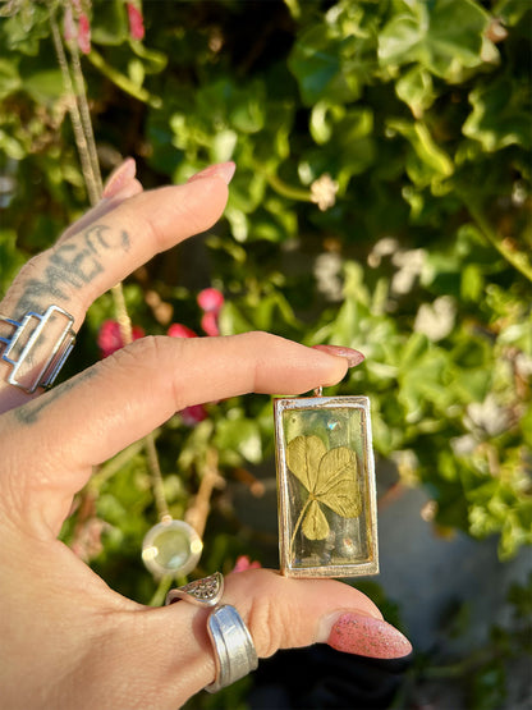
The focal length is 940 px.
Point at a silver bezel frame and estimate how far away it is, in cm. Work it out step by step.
Location: (285, 494)
Opposite edges: (320, 397), (331, 576)
Apparent span = sqrt((331 - 320)^2 + (576 - 397)^2) = 179 px
True span: about 4.2 cm
Depth = focal length * true span / apparent span = 940 * 4.2 / 179 = 22.1 cm
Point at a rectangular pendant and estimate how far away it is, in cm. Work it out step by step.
Location: (326, 486)
Opposite edges: (320, 397), (331, 576)
Apparent span = sqrt((331 - 320)^2 + (576 - 397)^2) = 179 px
True span: about 4.2 cm
Depth = focal length * true span / apparent span = 940 * 4.2 / 179 = 22.1 cm
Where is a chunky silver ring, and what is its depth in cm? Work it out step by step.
Location: (221, 631)
Opposite edges: (198, 580), (242, 677)
Apparent span = sqrt((242 - 198)^2 + (677 - 580)^2) = 107 px
True span: about 2.3 cm
Depth = focal length * true span / apparent span = 940 * 2.3 / 107 = 20.2 cm
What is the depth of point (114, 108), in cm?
31.6
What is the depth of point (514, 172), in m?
0.282
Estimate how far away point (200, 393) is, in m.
0.215
